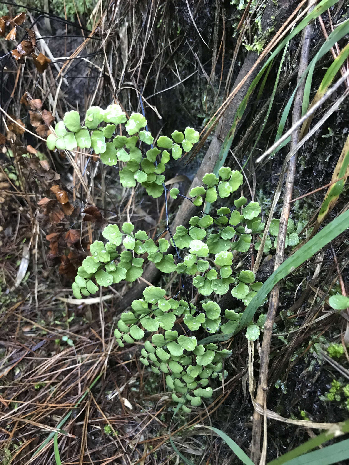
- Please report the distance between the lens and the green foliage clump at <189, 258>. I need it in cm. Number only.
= 20
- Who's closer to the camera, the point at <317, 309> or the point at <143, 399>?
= point at <317, 309>
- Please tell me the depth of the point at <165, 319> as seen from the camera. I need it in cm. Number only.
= 21
